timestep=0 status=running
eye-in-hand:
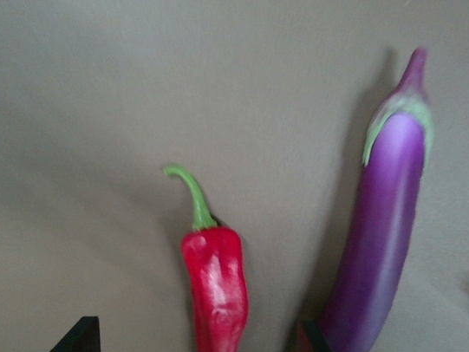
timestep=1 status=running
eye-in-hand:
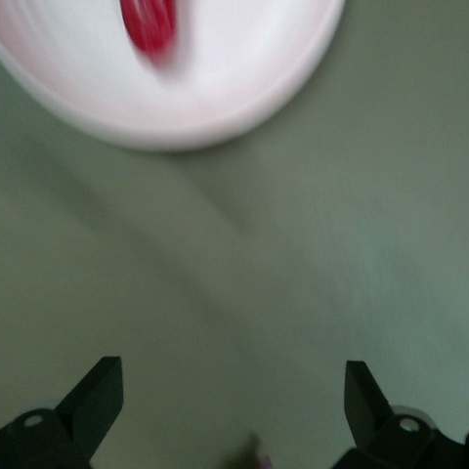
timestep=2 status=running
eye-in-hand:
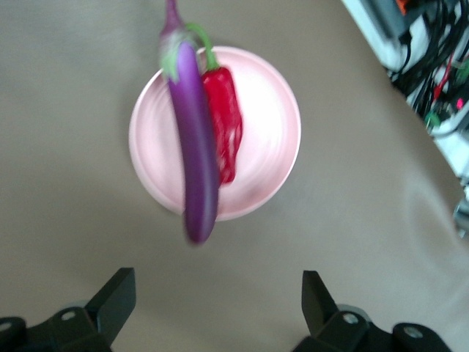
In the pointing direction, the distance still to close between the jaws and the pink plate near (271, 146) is 211 mm.
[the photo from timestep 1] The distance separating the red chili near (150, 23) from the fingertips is 175 mm.
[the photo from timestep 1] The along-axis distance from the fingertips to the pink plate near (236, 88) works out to 61 mm.
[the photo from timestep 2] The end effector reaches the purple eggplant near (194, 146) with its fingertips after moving 34 mm left, 84 mm up and 141 mm forward.
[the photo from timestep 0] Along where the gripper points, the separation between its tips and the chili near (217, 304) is 62 mm.
